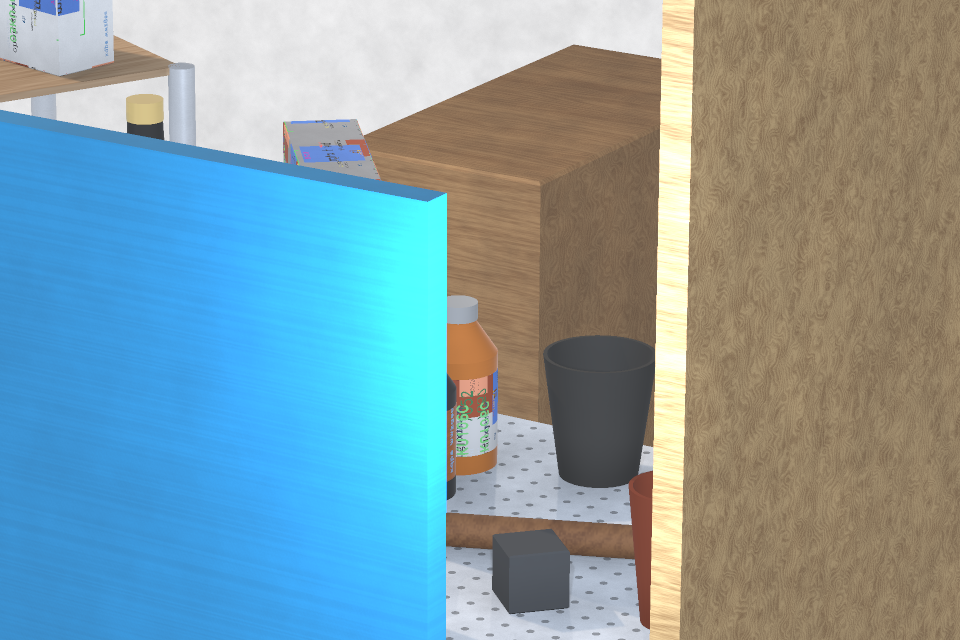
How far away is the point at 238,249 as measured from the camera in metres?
2.277

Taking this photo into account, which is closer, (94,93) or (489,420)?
(489,420)

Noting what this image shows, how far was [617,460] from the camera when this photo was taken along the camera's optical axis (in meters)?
3.009

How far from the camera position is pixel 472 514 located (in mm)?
2895

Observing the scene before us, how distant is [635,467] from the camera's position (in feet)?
9.928

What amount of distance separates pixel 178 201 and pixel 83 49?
0.738 m

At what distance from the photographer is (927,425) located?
8.548 ft

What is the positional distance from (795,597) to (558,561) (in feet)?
1.109

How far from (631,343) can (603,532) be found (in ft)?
0.724

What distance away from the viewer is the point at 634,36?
575.7 centimetres

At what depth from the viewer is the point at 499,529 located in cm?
288.2

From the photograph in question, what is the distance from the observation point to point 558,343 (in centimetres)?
303.7

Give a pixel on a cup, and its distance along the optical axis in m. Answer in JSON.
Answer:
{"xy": [599, 406], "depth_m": 2.985}

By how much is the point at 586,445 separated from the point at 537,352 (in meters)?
1.311

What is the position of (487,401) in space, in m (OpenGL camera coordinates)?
(0.006, -0.062, -3.031)

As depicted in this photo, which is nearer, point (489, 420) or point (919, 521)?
point (919, 521)

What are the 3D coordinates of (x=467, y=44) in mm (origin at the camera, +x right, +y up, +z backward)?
(-18, 403, -5836)

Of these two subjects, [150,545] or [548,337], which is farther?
[548,337]
